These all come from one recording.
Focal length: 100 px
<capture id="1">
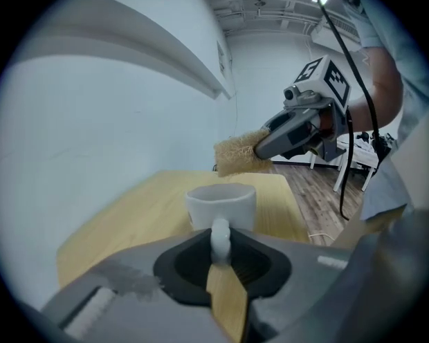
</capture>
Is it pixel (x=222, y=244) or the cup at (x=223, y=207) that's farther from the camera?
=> The cup at (x=223, y=207).
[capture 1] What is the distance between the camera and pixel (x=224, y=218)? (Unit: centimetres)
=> About 11.3 cm.
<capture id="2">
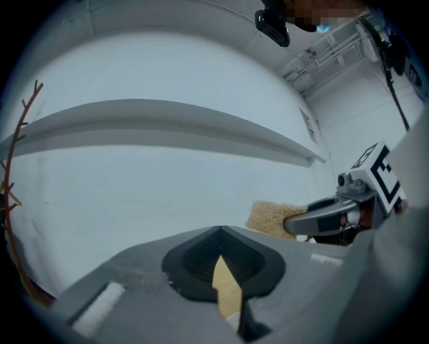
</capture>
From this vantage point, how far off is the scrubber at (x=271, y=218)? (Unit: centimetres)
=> About 13.7 cm.
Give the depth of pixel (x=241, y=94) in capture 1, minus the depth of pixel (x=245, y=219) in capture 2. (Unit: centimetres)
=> 121.9 cm.
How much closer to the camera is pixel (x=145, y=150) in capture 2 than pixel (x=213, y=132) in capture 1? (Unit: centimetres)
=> 95.9 cm.
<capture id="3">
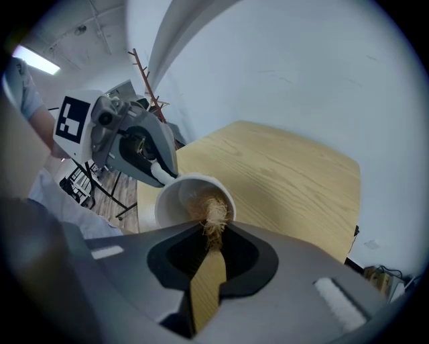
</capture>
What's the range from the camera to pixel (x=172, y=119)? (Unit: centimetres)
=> About 167.3 cm.
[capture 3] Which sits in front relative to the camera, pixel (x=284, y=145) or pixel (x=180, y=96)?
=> Pixel (x=284, y=145).
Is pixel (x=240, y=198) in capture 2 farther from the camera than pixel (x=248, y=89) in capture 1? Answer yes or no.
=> No.
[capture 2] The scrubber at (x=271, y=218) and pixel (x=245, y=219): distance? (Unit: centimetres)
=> About 52.3 cm.
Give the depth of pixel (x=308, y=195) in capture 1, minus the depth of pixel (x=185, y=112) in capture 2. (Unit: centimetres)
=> 66.3 cm.
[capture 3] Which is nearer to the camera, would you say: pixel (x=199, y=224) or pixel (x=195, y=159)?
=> Pixel (x=199, y=224).
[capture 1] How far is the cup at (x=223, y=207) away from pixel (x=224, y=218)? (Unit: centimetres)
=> About 1.4 cm.
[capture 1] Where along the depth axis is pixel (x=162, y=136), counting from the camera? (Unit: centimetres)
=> About 58.0 cm.
